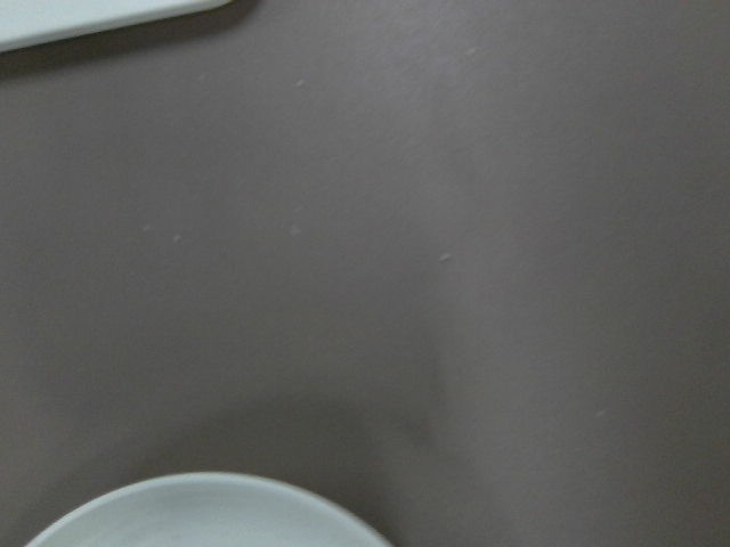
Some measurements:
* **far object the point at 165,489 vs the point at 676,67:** point at 676,67
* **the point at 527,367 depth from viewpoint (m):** 0.22
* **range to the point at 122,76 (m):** 0.25
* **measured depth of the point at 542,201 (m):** 0.23
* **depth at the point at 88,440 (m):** 0.23
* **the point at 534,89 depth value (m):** 0.24
